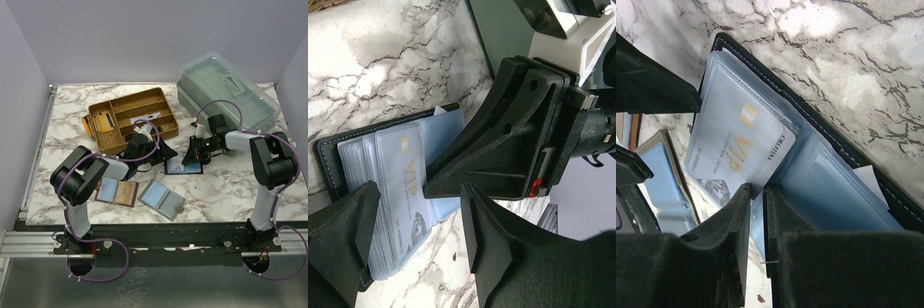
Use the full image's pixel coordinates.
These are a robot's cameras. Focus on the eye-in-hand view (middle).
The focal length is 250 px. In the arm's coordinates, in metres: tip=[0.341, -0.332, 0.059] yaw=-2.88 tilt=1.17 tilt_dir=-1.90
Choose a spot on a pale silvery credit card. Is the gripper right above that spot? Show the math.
Pale silvery credit card: at (405, 189)
Where the gripper would land: (389, 185)
Error right in the picture ≈ 0.016 m
Error up in the picture ≈ -0.004 m
Picture right, in the arm's axes = (cos(yaw), sin(yaw)) = (cos(-2.88), sin(-2.88)) = (-0.966, -0.259)
Picture up, in the arm's axes = (-sin(yaw), cos(yaw)) = (0.259, -0.966)
Move = error right × picture right + error up × picture up = 0.016 × (-0.966, -0.259) + (-0.004) × (0.259, -0.966) = (-0.016, 0.000) m
New position = tip + move = (0.341, -0.332) + (-0.016, 0.000) = (0.325, -0.332) m
Length of the move = √((-0.016)² + 0.000²) = 0.016 m
Lined up (within 0.02 m)? 0.016 < 0.02, so yes
